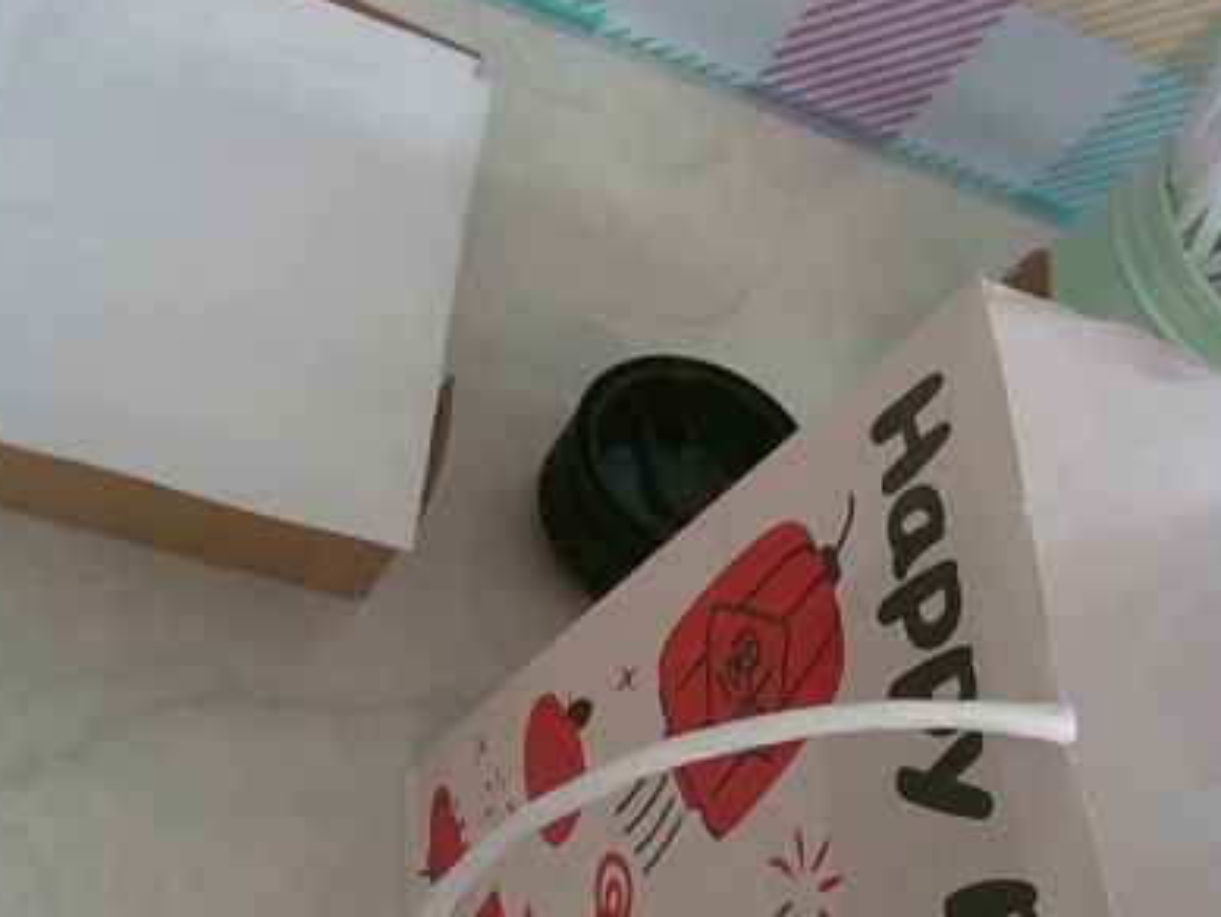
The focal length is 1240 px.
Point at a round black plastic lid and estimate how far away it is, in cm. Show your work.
Location: (660, 460)
Endpoints: (546, 533), (734, 371)
Size in the image = sqrt((734 - 546)^2 + (533 - 371)^2) = 248 px
Physical size ≈ 9.1 cm
Distance from the camera = focal length * physical size / size in the image = 1240 * 9.1 / 248 = 45.5 cm
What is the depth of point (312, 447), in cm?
36.0
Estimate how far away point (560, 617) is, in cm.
44.8
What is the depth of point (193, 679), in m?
0.388
